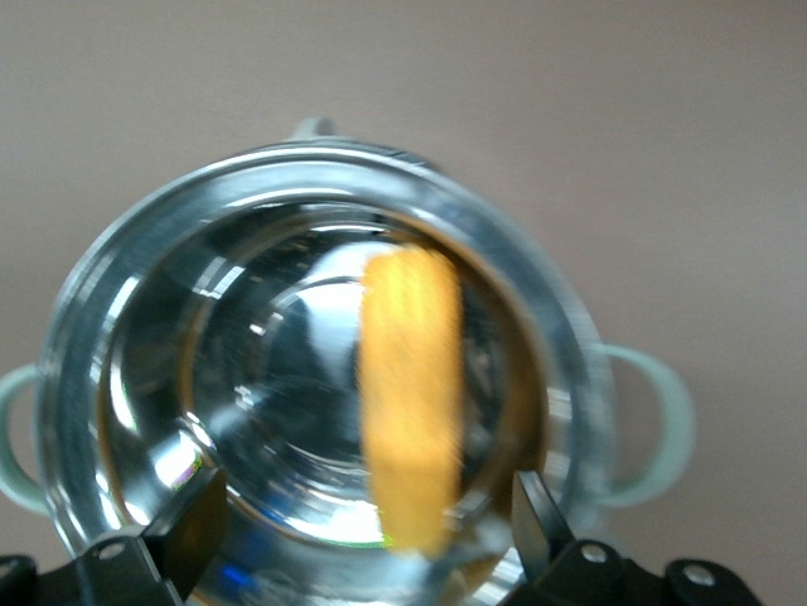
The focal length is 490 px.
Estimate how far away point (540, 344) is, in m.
0.20
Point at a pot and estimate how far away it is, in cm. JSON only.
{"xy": [114, 330], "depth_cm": 20.8}
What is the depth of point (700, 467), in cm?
32.9
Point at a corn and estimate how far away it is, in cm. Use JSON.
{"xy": [410, 392], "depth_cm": 21.2}
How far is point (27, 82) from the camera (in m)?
0.33
